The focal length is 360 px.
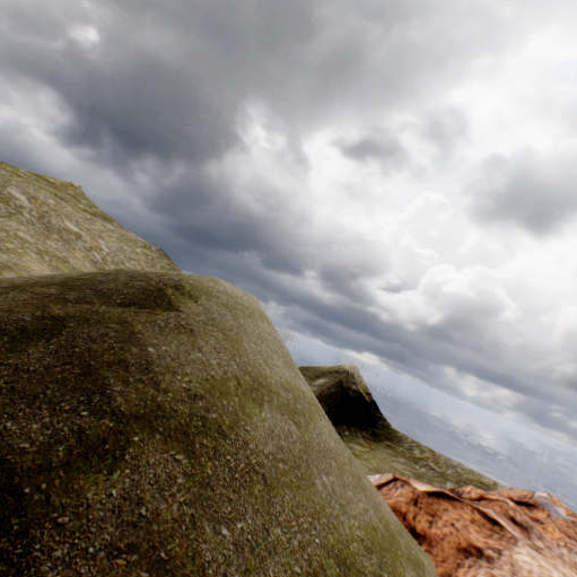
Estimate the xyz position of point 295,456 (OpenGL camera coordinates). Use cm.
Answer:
(14, -334, -740)

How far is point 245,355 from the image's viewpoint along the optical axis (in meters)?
8.77

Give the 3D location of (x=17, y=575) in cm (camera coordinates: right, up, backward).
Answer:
(-281, -297, -393)

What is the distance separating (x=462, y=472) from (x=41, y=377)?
26411 millimetres

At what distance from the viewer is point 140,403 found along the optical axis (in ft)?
19.8

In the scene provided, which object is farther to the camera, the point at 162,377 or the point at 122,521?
the point at 162,377

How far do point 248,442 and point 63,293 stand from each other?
5.72 m

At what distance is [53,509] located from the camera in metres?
4.48

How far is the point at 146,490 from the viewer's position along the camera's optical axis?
5076mm

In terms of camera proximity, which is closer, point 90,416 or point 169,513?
point 169,513

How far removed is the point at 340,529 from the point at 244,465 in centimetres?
240

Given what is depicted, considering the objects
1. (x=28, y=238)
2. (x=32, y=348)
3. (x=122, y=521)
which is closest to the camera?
(x=122, y=521)

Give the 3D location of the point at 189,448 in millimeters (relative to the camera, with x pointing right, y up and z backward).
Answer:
(-1570, -2530, -5881)

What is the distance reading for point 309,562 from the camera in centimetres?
589

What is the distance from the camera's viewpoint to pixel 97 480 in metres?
4.92

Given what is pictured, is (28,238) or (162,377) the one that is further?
(28,238)

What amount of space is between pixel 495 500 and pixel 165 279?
15962mm

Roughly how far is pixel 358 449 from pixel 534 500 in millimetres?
9955

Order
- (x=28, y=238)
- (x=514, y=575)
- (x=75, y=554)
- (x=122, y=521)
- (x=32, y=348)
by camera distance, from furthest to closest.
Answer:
1. (x=28, y=238)
2. (x=514, y=575)
3. (x=32, y=348)
4. (x=122, y=521)
5. (x=75, y=554)

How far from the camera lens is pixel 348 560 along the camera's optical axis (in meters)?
6.64

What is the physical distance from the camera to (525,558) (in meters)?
11.4

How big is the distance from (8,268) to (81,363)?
48.8 ft

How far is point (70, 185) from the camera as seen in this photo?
2462 inches
